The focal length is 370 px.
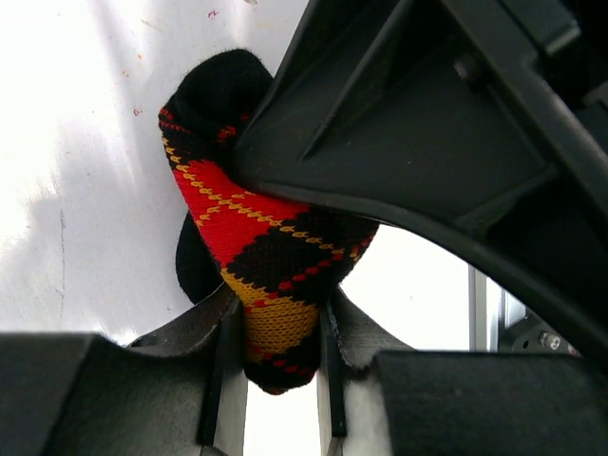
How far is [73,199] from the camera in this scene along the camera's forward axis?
11.9cm

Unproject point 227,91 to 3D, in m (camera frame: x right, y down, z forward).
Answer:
(-0.024, -0.045, 0.120)

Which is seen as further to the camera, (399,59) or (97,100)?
(97,100)

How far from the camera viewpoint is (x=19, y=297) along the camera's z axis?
118mm

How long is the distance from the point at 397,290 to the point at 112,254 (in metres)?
0.14

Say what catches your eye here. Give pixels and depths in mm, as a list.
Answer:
- black argyle sock [256, 252]: 101 mm

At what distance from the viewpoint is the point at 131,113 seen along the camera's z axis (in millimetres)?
122

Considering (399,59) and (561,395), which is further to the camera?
(399,59)

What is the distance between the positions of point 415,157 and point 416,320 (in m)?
0.15

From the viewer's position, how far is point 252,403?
0.17 m

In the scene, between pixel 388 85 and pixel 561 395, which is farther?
pixel 388 85

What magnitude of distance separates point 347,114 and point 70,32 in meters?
0.09

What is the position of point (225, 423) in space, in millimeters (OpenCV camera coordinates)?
(-17, 44, 83)

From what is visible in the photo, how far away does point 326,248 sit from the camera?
0.10 metres

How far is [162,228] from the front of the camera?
13.5cm

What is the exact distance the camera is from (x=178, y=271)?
0.452 ft

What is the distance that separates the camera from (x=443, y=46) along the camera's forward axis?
7.5 cm

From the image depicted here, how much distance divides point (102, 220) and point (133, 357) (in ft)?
0.32
